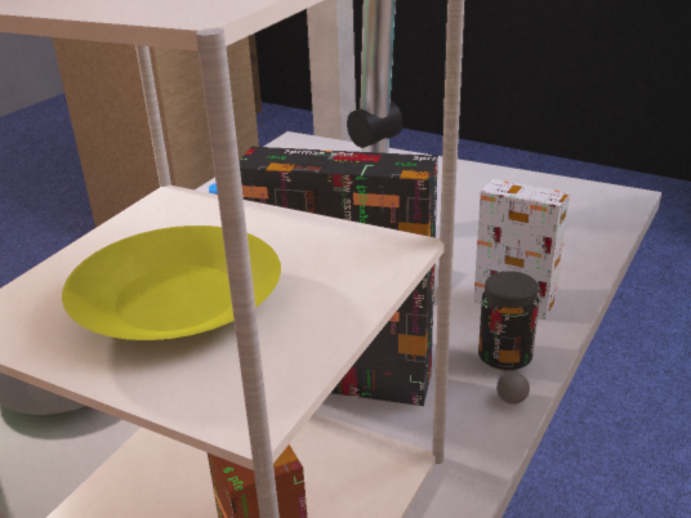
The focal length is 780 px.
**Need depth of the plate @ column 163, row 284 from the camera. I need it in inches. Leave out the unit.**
23.9

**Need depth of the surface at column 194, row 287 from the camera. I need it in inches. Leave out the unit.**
23.6

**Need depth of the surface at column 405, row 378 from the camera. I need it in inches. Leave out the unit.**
33.1

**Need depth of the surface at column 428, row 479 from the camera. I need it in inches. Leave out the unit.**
30.0

